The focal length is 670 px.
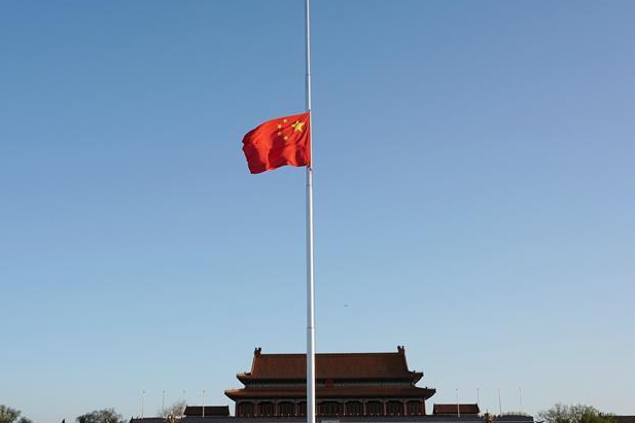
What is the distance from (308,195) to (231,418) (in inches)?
1908

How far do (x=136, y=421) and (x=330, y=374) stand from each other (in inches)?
833

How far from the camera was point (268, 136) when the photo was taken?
938 inches

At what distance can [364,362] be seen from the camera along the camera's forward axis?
247 ft

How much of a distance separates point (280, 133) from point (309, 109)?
186 cm

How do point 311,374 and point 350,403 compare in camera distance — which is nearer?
point 311,374

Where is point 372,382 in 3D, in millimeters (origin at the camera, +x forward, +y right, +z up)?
(72887, 5908, -18604)

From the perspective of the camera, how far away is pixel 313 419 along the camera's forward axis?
23.5 metres

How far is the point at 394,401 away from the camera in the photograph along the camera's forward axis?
7170 cm

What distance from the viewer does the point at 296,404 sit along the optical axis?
7198 centimetres

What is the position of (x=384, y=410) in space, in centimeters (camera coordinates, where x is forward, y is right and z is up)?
(7120, 709, -2115)

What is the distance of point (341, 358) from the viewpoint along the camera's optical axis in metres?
75.5

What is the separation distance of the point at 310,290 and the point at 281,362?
179 ft

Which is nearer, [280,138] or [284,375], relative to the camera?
[280,138]

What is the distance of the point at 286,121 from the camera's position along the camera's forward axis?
24.3 meters

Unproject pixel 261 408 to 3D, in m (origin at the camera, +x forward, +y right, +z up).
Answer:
(71.91, -6.02, -21.25)

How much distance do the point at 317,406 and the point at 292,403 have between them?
10.7 feet

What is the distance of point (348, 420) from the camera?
6683 cm

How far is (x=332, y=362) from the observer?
74.9 meters

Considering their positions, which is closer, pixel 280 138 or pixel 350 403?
pixel 280 138

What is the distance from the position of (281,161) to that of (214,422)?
50372 millimetres
